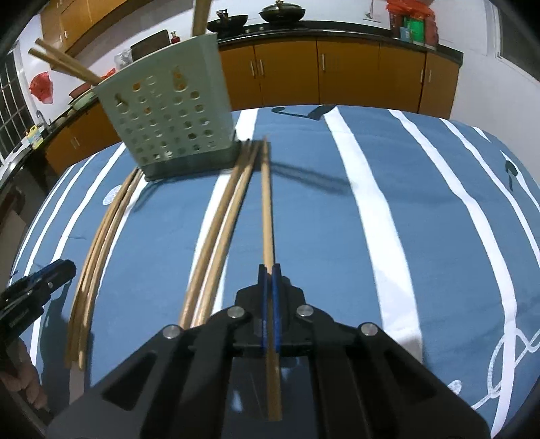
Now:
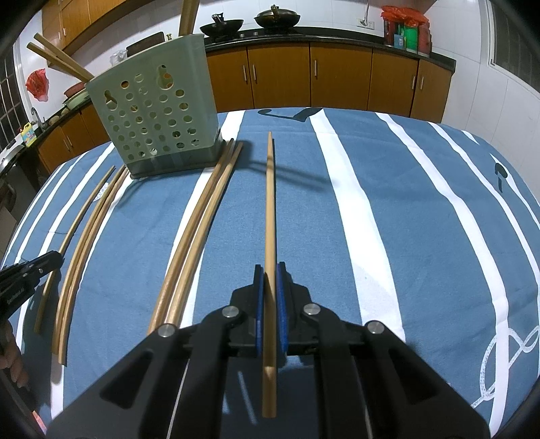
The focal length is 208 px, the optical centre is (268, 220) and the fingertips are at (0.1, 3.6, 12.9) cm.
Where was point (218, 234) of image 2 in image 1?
[241, 238]
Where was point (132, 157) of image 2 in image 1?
[146, 160]
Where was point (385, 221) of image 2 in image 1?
[403, 223]
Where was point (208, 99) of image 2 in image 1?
[224, 99]
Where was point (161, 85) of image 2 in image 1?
[175, 87]
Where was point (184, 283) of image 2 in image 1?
[210, 289]
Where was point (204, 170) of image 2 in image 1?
[221, 172]
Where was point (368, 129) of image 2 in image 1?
[382, 127]
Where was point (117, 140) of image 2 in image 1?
[130, 143]
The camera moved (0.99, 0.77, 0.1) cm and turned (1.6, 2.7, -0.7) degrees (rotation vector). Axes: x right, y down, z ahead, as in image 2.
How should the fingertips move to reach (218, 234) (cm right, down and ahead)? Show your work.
Same point in image 1: (241, 238)
Lens distortion: small
Without the rotation = (241, 238) rotated by (-1.6, -2.7, 0.7) degrees = (231, 244)
Parallax in x = 231 - 218 = 13 px
Pixels from centre = 231 - 268 = -37 px
Depth = (focal length · move right - pixels from centre · move ahead) / parallax = (208 · 0.99 - (-37) · 0.1) / 13 = (205.92 - (-3.7)) / 13 = 209.62 / 13 = 16.1 cm
Right of the camera = (x - centre x) · depth / focal length = (218 - 268) · 16.1 / 208 = -3.9 cm
Down from the camera = (y - centre y) · depth / focal length = (234 - 220) · 16.1 / 208 = 1.1 cm
From the fingertips = (right, down, depth) - fingertips = (-3.9, 1.1, 16.1) - (0.1, 3.6, 12.9) = (-4.0, -2.5, 3.2) cm
Between the fingers? no
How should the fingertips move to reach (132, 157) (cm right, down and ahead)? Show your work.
Same point in image 1: (146, 160)
Lens distortion: too large to triangulate
Depth by eye ≈ 20.3 cm
Right of the camera ≈ -16.5 cm
Down from the camera ≈ -7.5 cm
From the fingertips = (right, down, depth) - fingertips = (-16.5, -7.5, 20.3) - (0.1, 3.6, 12.9) = (-16.6, -11.1, 7.4) cm
Between the fingers? no
